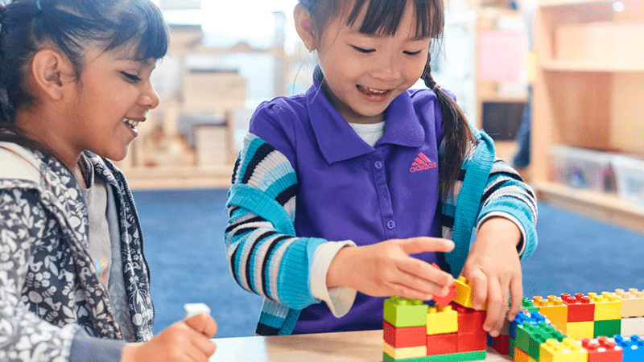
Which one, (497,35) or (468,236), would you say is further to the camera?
(497,35)

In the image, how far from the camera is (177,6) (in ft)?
12.6

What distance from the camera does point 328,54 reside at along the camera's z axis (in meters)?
0.85

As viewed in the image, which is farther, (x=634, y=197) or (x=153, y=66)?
(x=634, y=197)

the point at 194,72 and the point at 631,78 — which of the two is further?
the point at 194,72

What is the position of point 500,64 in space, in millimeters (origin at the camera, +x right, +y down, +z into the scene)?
(924, -603, 3607)

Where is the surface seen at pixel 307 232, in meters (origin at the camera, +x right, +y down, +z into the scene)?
(-0.02, 0.07, 0.91)

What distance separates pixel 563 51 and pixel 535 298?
2.83 m

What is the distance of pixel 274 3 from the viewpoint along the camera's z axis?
13.6 feet

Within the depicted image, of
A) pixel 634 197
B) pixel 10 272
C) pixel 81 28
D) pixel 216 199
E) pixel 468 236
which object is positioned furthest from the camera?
pixel 216 199

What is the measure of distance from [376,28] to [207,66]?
3500mm

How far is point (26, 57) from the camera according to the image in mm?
741

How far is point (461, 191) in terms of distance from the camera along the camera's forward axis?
90 centimetres

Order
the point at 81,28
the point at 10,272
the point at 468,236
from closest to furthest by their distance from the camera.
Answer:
1. the point at 10,272
2. the point at 81,28
3. the point at 468,236

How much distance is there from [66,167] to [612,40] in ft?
9.56

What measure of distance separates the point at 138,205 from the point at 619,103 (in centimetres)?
232

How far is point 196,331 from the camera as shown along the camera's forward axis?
0.58m

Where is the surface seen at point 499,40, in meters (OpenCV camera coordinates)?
(0.92, -0.72, 3.59)

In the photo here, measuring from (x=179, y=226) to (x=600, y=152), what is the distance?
1.88 m

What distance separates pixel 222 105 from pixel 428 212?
3.00m

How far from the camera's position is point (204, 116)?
4285 mm

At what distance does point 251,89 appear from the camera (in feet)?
15.5

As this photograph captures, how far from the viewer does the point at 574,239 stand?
106 inches
